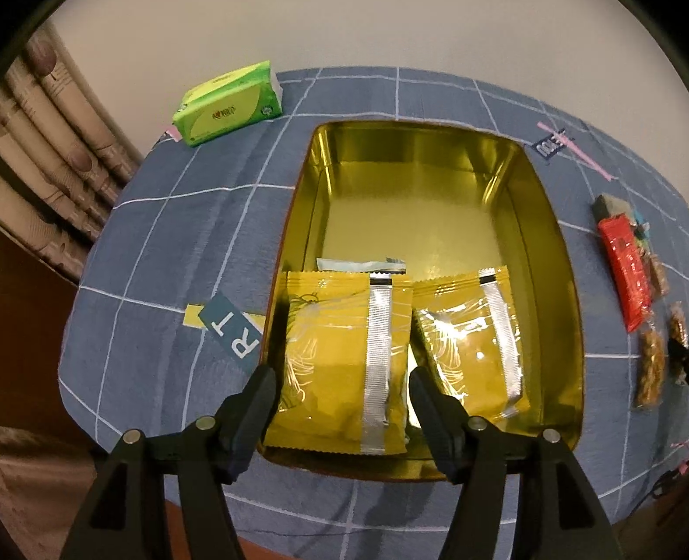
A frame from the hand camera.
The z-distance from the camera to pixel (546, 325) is 14.7 centimetres.
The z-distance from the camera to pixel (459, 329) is 14.2 centimetres.
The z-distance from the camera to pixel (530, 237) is 17.6 centimetres.
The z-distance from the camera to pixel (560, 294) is 13.3 centimetres.
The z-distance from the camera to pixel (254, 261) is 20.0 centimetres.
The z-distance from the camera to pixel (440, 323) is 14.5 centimetres.
